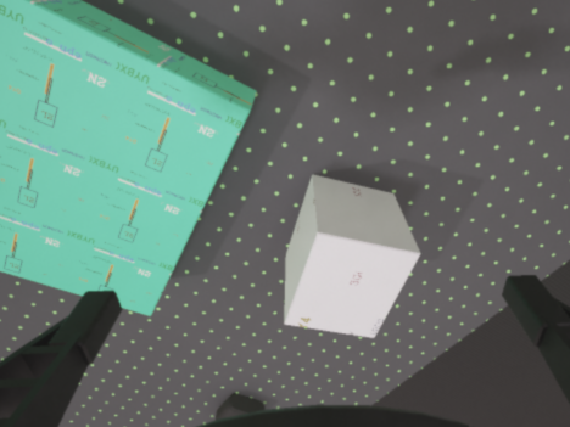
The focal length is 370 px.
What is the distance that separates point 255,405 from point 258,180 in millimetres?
255

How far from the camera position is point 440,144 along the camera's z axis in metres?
0.237

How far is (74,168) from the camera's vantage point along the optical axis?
0.211 meters

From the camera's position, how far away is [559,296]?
122.5 centimetres

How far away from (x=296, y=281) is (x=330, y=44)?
0.458 ft

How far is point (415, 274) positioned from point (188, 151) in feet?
0.672

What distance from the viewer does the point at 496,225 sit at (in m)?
0.273

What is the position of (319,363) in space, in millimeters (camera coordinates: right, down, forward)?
(35, 144, 366)

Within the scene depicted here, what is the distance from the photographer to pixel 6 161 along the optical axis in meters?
0.210

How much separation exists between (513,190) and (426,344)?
0.567ft

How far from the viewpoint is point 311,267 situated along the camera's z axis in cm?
20.9

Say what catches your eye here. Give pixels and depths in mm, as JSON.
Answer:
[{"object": "plug", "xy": [238, 406], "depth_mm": 381}, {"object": "box", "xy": [346, 258], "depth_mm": 206}]

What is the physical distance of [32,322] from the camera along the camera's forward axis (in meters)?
0.336

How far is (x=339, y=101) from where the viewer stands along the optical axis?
22.4 centimetres

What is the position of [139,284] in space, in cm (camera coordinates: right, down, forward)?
(-9.4, 4.6, 25.8)

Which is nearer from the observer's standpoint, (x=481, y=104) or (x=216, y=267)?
(x=481, y=104)
